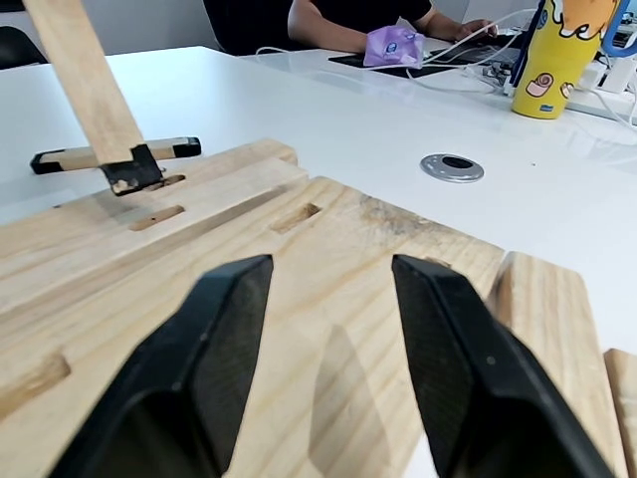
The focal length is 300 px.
Is the spot at pixel [443, 249] more in the foreground than the spot at pixel [589, 42]? yep
The spot at pixel [220, 247] and the spot at pixel [229, 210]: which one is nearer to the camera? the spot at pixel [220, 247]
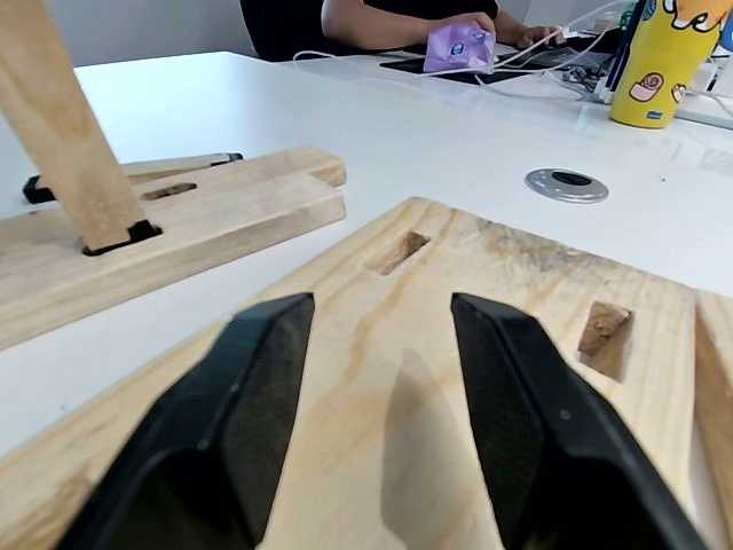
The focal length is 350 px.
Is the spot at pixel [568, 140] more in the foreground than the spot at pixel [470, 89]? yep
The spot at pixel [87, 527] and the spot at pixel [465, 272]: which one is nearer to the camera? the spot at pixel [87, 527]
